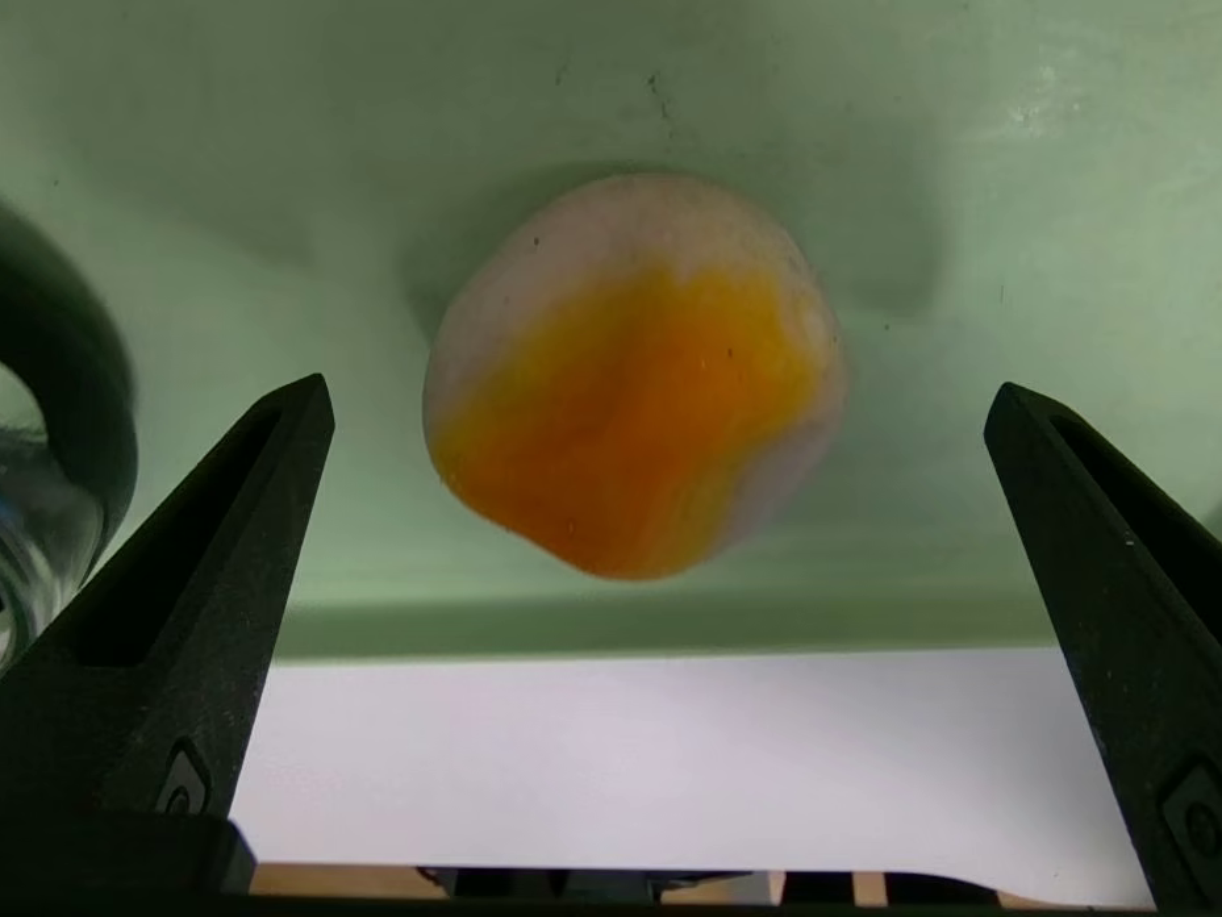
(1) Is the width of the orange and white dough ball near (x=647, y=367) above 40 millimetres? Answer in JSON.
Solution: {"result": true}
